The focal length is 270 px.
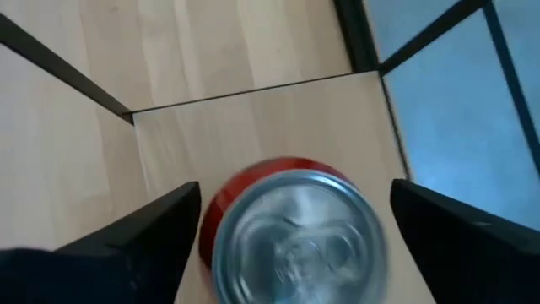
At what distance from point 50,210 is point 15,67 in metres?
0.126

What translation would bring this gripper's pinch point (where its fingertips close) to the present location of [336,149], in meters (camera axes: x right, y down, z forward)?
(0.042, -0.021, 0.104)

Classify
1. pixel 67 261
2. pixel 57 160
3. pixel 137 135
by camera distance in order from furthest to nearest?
pixel 57 160 > pixel 137 135 > pixel 67 261

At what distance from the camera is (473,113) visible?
966 millimetres

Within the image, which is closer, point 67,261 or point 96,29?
point 67,261

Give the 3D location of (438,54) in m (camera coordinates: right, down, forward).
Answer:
(0.612, -0.355, 0.981)

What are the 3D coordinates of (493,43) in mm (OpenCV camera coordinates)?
(844, -411, 1021)

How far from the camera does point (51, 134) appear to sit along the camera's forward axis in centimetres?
22.8

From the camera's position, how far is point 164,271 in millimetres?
79

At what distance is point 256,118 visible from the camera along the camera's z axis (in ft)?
0.683

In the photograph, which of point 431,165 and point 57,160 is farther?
point 431,165

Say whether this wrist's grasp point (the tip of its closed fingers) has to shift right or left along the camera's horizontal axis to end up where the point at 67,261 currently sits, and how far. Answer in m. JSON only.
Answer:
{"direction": "left", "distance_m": 0.046}

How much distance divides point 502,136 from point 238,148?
1.156 m

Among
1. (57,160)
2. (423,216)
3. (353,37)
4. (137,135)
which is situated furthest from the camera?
(353,37)

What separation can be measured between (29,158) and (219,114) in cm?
16.6

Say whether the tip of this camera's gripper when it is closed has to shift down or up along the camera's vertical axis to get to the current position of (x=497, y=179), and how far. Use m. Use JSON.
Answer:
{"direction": "down", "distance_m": 0.074}

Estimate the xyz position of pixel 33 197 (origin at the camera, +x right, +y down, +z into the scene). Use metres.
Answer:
(-0.192, 0.036, 0.221)

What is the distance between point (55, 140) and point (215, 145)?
143 mm

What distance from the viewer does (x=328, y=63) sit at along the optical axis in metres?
0.270

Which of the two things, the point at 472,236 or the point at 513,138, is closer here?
the point at 472,236

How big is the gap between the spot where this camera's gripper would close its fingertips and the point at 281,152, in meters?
0.100

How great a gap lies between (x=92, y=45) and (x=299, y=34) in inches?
7.53

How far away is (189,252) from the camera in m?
0.096

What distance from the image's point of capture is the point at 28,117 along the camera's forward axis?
8.96 inches

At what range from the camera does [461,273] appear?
71 millimetres

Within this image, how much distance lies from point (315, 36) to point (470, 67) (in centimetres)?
101.5

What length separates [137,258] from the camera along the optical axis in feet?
0.221
